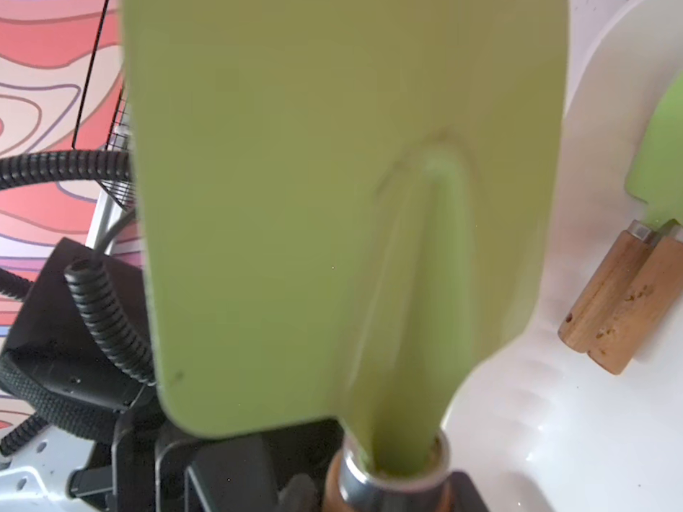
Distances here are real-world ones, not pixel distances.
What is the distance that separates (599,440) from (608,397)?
2.5 cm

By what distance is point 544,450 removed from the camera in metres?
0.34

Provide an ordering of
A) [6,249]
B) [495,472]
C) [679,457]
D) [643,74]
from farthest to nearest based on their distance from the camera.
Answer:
1. [6,249]
2. [495,472]
3. [643,74]
4. [679,457]

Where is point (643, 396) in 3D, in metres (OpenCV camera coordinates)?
(0.180, 0.077, 0.279)

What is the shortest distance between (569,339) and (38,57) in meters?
0.59

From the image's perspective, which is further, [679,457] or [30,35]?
[30,35]

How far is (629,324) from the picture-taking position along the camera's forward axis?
274 mm

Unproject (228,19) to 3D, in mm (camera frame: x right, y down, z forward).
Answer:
(-11, -23, 49)

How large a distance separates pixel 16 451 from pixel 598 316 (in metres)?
0.36

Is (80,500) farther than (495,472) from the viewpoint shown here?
No

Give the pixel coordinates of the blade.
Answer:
(343, 91)

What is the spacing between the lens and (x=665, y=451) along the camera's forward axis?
25.8 centimetres

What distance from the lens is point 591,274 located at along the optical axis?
0.34 metres

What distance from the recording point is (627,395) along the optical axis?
0.29m

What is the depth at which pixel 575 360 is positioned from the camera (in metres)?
0.33

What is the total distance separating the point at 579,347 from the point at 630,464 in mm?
66

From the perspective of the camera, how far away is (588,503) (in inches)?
11.68

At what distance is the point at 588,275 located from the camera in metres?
0.34
